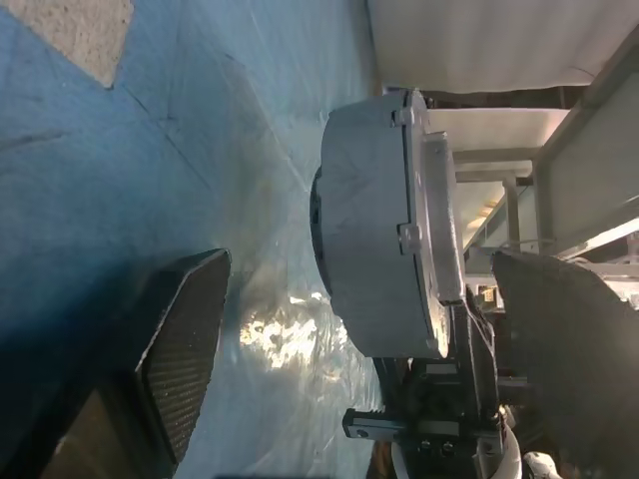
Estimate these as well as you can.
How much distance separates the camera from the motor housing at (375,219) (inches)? Approx. 3.9 inches.
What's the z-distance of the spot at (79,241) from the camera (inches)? Approx. 3.0 inches.
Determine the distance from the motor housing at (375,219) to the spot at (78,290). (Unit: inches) Approx. 2.6 inches.
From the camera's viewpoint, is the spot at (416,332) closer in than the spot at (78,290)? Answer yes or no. No.
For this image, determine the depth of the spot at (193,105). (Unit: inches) Approx. 4.7 inches.
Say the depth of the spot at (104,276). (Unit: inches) Approx. 3.2 inches.
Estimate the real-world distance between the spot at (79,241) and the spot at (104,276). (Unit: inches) Approx. 0.4 inches.
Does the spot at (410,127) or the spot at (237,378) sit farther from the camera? The spot at (237,378).
